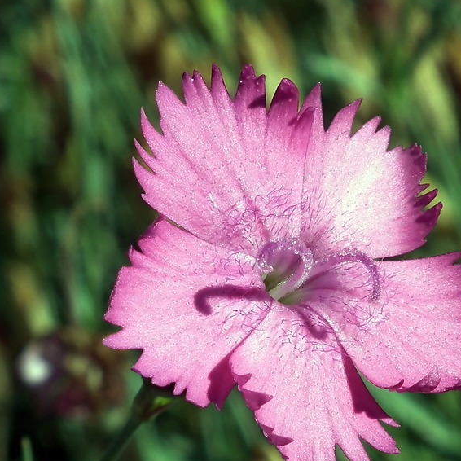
Q1. How far is the pale pink petal near (418,323) from where the picture was taken? A rough figure will do. Answer in a sentence.
A1. It's roughly 10 cm from the lens.

Q2. depth of the pink carnation
A rough figure will do. Tell me briefly.
A2. Roughly 11 cm from the viewpoint.

Q3. How far is it from the pink carnation near (296,273) over to the pale pink petal near (418,323)? A rough figure will do. Tell me briefly.
A3. Approximately 1 cm.

Q4. depth of the point at (337,349)
A rough figure will do. Answer in a sentence.
A4. Its depth is about 10 cm.

Q5. depth of the point at (243,168)
A rough figure will do. Tell me briefly.
A5. About 10 cm.

Q6. the depth at the point at (199,141)? A rough figure will do. Tell me briefly.
A6. Depth: 10 cm.

Q7. From where this photo was taken, how far away is the point at (374,261)? A rough figure will do. Answer in a sentence.
A7. The camera is 10 cm from the point at (374,261).

